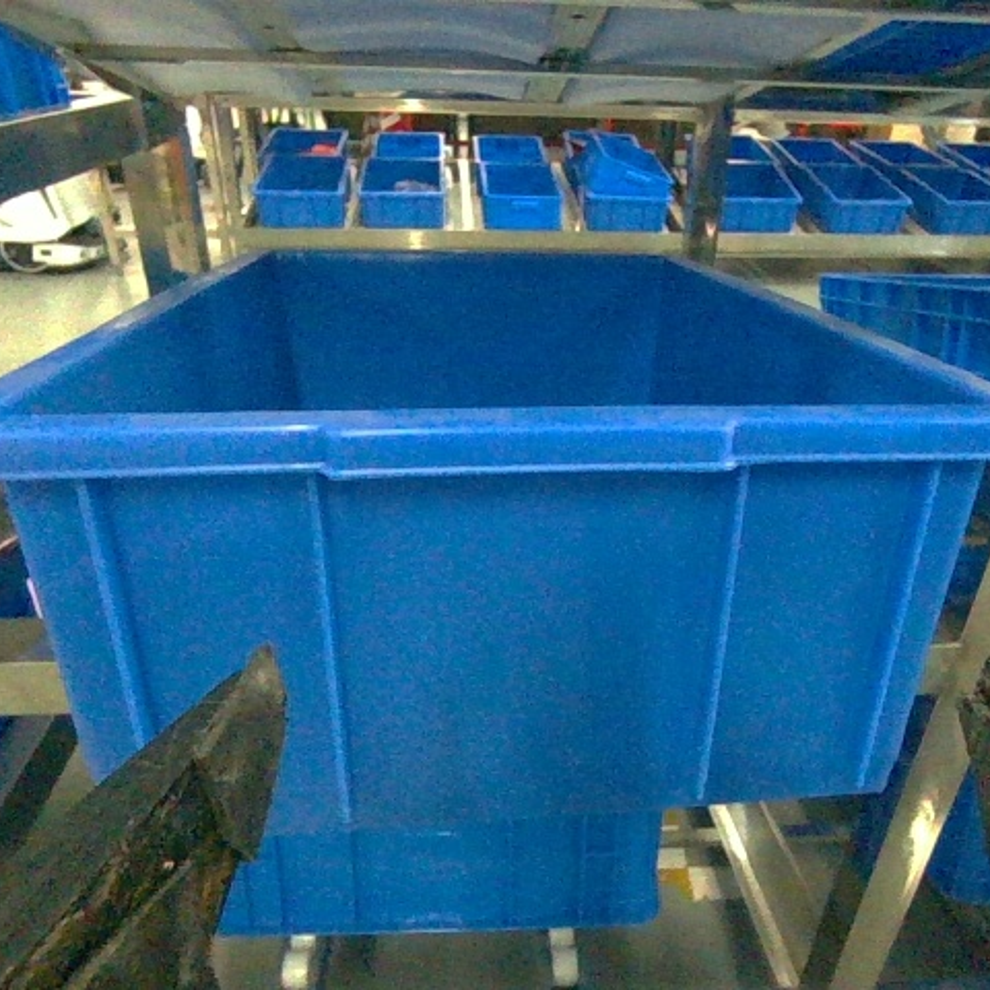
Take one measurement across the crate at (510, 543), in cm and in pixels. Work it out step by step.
Real size: about 30.9 cm
Edge pixels: (21, 543), (958, 543)
Size in pixels = 958 - 21 = 937 px
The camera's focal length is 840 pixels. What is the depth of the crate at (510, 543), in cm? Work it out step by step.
Distance = focal length * real size / size in pixels = 840 * 30.9 / 937 = 27.7 cm
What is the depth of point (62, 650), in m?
0.27
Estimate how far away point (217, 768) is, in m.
0.08
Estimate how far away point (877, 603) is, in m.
0.30
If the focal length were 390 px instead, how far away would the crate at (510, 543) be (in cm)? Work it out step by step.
Distance = focal length * real size / size in pixels = 390 * 30.9 / 937 = 12.9 cm
